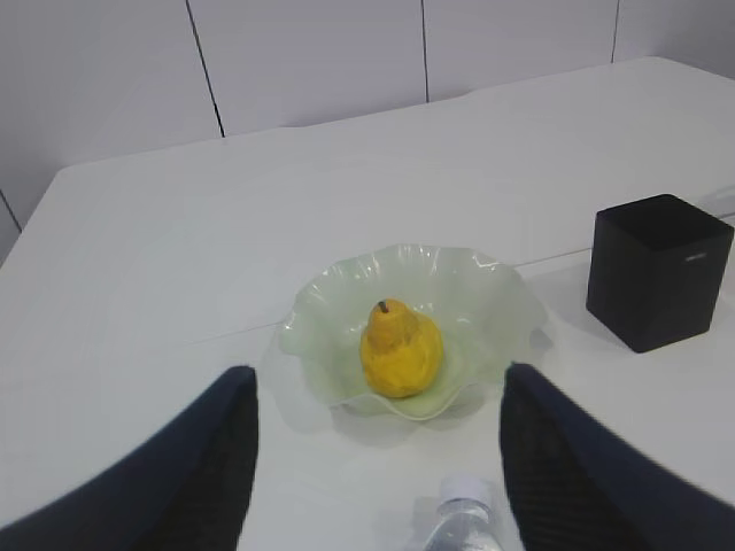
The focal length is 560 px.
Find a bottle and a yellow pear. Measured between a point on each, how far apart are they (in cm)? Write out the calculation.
Bottle: at (463, 530), depth ~ 32.3 cm
Yellow pear: at (402, 349), depth ~ 43.3 cm
Offset in the image plane ~ 8.9 cm
Depth offset = 43.3 - 32.3 = 11.0 cm
Distance = sqrt(offset in the image plane**2 + depth offset**2) = sqrt(8.9**2 + 11.0**2) = 14.1 cm
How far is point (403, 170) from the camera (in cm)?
85.2
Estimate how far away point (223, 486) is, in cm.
9.6
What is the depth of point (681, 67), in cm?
109.2
